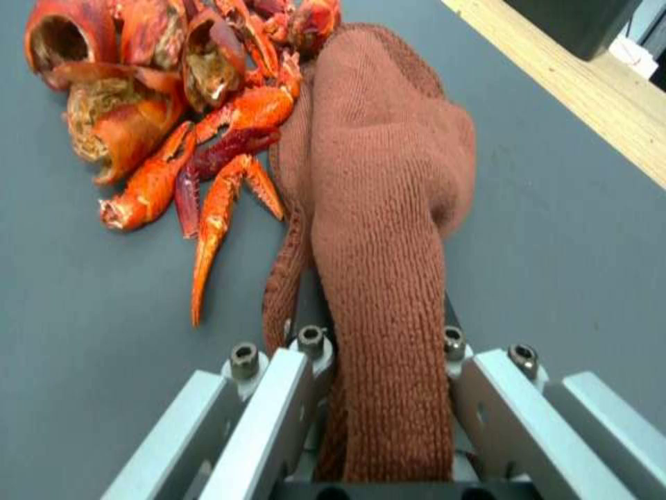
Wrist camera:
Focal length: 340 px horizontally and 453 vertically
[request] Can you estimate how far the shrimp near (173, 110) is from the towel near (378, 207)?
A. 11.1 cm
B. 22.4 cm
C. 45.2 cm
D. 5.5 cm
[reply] A
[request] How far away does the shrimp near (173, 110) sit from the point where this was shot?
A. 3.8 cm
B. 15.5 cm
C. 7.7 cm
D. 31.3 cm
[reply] B
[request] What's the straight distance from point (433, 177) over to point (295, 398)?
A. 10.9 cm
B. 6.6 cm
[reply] B
